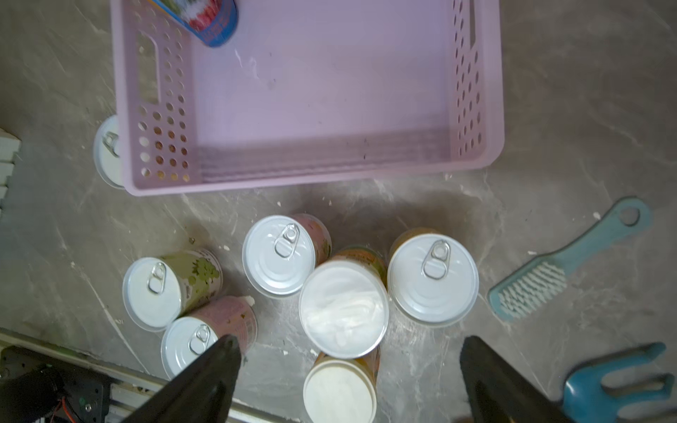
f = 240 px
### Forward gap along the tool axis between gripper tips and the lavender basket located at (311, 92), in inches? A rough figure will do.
Roughly 10 inches ahead of the tips.

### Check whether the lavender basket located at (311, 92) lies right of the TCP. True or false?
false

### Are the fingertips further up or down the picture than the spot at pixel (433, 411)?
The fingertips are further up in the picture.

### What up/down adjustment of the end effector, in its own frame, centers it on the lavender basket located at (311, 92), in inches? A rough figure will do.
You'd move 3 inches up.

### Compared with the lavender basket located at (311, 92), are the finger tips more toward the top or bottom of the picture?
The finger tips are closer to the bottom edge than the lavender basket located at (311, 92).

